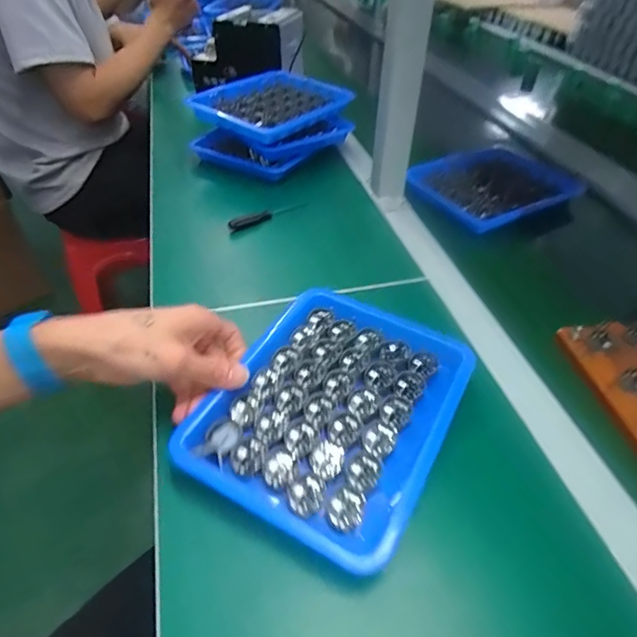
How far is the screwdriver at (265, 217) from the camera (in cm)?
58.6
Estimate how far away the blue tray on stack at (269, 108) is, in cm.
71.0
